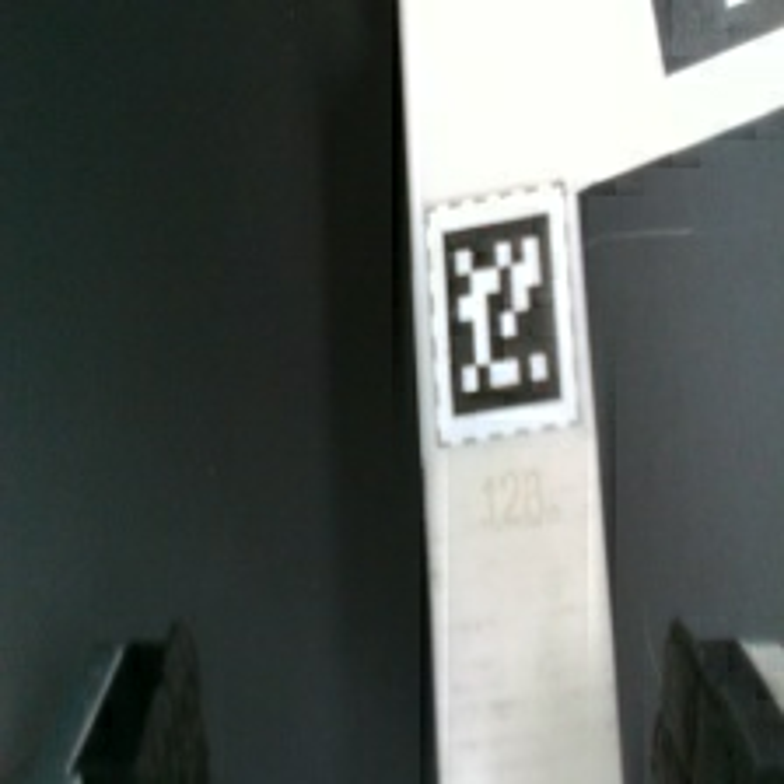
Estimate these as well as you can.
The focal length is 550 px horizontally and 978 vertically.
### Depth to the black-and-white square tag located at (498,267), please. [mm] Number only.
103

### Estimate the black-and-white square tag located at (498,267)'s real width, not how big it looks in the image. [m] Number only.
0.025

